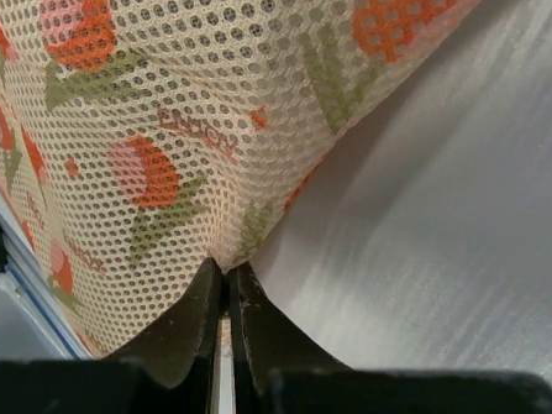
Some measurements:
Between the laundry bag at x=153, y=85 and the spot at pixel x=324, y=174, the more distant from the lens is the spot at pixel x=324, y=174.
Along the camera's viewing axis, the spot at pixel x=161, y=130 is 12.5 cm out.
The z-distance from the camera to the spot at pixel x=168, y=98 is 12.0 cm.
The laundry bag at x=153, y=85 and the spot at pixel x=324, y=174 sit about 5.6 cm from each other.
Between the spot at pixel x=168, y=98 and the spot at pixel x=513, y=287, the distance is 9.6 cm.
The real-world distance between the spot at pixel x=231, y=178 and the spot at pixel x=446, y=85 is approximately 5.3 cm.
